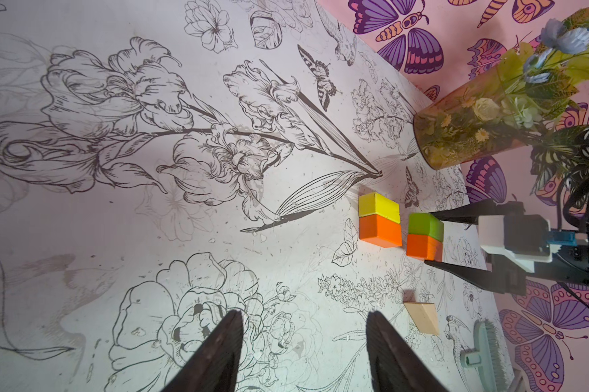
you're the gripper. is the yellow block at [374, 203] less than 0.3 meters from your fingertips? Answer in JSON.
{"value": true}
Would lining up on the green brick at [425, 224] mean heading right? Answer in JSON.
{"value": true}
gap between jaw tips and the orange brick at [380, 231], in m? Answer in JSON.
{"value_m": 0.224}
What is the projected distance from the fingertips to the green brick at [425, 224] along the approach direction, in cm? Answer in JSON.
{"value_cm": 20.6}
